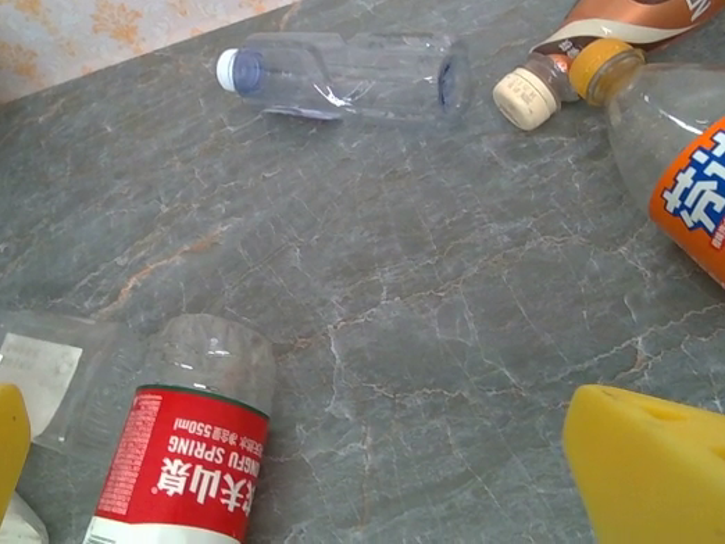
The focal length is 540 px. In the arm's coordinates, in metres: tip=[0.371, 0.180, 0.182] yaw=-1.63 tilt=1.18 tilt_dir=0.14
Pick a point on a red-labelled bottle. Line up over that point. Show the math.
Red-labelled bottle: at (178, 454)
Spot straight below the gripper: (476, 539)
Offset right in the image ≈ -0.102 m
Offset up in the image ≈ 0.029 m
Image right, in the arm's axes = (cos(yaw), sin(yaw)) = (cos(-1.63), sin(-1.63)) = (-0.059, -0.998)
Image up, in the arm's axes = (-sin(yaw), cos(yaw)) = (0.998, -0.059)
Move = offset right × image right + offset up × image up = -0.102 × (-0.059, -0.998) + 0.029 × (0.998, -0.059) = (0.035, 0.100) m
New position = tip + move = (0.371, 0.180) + (0.035, 0.100) = (0.406, 0.280) m
Distance to move = √(0.035² + 0.100²) = 0.106 m
Lined up to begin with (within 0.02 m)? 0.106 ≥ 0.02, so no
